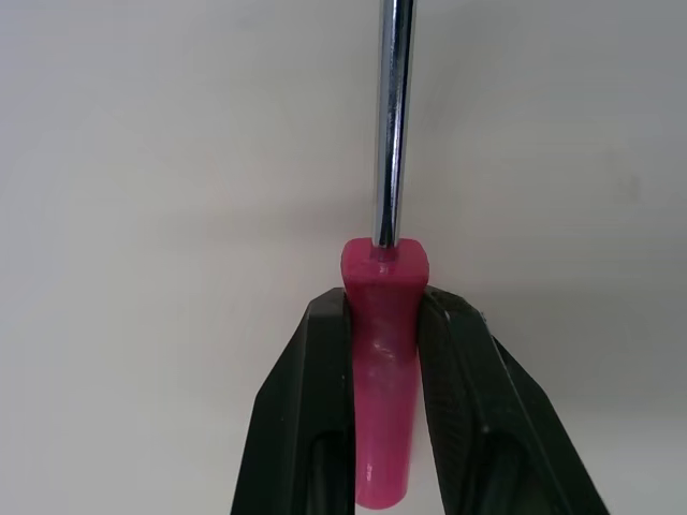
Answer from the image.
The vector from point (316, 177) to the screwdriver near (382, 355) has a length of 5cm.
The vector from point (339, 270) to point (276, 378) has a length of 5cm.
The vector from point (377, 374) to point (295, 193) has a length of 5cm.
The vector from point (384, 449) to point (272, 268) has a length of 6cm.
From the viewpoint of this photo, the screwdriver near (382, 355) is 9cm away.
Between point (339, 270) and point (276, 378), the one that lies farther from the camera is point (339, 270).
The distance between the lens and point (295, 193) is 11cm.
